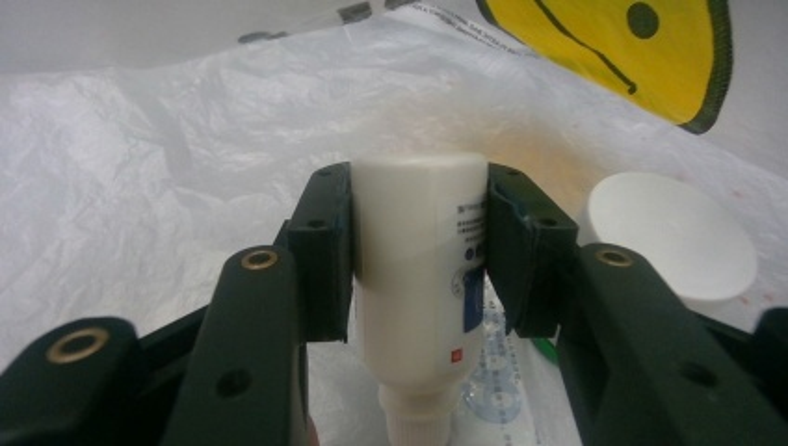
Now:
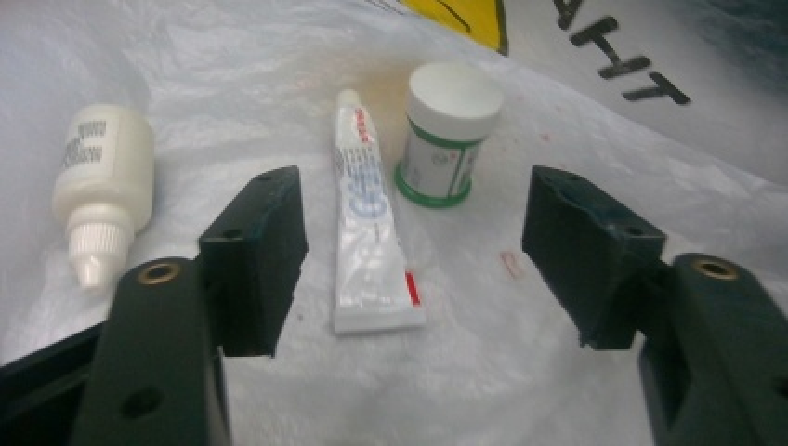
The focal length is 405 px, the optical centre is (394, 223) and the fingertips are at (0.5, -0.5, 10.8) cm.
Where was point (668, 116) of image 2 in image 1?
out of view
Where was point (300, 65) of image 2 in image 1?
[383, 126]
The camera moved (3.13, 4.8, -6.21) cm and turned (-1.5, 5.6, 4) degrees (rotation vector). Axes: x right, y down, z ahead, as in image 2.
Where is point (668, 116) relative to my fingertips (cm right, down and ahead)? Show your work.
Match in image 1: out of view, so can't triangulate
Depth by eye ≈ 15.9 cm
Right of the camera ≈ 10.9 cm
Down from the camera ≈ -4.3 cm
From the fingertips = (right, down, depth) - fingertips = (10.9, -4.3, 15.9) - (0.5, -0.5, 10.8) = (10.4, -3.8, 5.1) cm
Between the fingers? no
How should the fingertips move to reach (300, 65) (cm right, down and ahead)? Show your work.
Match in image 1: (383, 126)
Lens distortion: small
Corrected for the turn = (383, 126) rotated by (1.5, -5.6, -4) degrees = (336, 116)
Shift in y = 116 - 65 = 51 px
Pixels from centre = 116 - 223 = -107 px
Depth = (focal length × move down - pixels from centre × move ahead) / shift = (405 × 4.8 - (-107) × (-6.21)) / 51 = (1944 - 664.47) / 51 = 1279.53 / 51 = 25.1 cm
Right of the camera = (x - centre x) × depth / focal length = (300 - 394) × 25.1 / 405 = -5.8 cm
Down from the camera = (y - centre y) × depth / focal length = (65 - 223) × 25.1 / 405 = -9.8 cm
From the fingertips = (right, down, depth) - fingertips = (-5.8, -9.8, 25.1) - (0.5, -0.5, 10.8) = (-6.3, -9.3, 14.3) cm
Between the fingers? no
